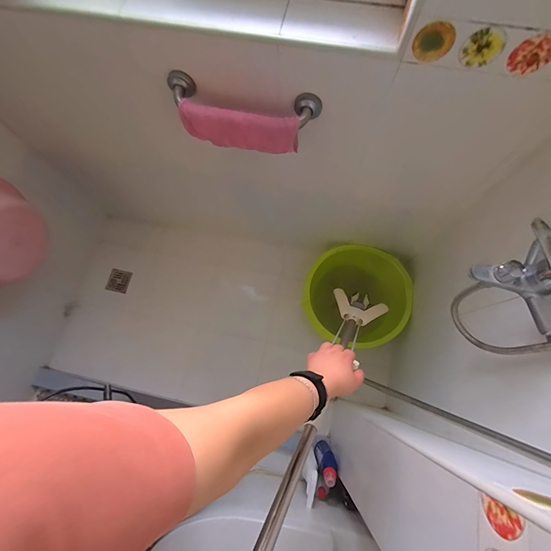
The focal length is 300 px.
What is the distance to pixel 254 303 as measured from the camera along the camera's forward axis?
1465 mm

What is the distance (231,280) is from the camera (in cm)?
149.5

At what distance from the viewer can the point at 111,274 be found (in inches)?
59.62

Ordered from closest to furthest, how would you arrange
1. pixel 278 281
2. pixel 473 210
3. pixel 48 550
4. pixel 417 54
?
pixel 48 550, pixel 417 54, pixel 473 210, pixel 278 281

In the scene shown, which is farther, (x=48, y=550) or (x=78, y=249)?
(x=78, y=249)

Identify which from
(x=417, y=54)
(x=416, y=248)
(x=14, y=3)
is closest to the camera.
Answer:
(x=417, y=54)

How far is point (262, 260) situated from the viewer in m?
1.47

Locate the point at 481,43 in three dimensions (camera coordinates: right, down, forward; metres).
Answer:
(0.321, -0.362, 0.472)

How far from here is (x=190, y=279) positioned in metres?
1.51

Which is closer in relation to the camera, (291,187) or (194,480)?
(194,480)

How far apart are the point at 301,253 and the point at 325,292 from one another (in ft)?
0.72

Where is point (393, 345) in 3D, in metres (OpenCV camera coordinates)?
(0.509, 0.304, 1.307)

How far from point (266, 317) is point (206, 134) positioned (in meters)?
0.93

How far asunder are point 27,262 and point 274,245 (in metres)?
0.94

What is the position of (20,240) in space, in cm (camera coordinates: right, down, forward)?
(-81.4, -11.1, 96.5)

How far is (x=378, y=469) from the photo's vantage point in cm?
88.1

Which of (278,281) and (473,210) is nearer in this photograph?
(473,210)

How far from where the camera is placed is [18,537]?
0.367 feet

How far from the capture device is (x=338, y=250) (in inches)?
50.18

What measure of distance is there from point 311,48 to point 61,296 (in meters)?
1.49

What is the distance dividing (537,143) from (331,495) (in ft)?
3.83

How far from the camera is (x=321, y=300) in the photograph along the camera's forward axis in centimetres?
132.8

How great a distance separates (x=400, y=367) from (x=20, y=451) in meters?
1.31
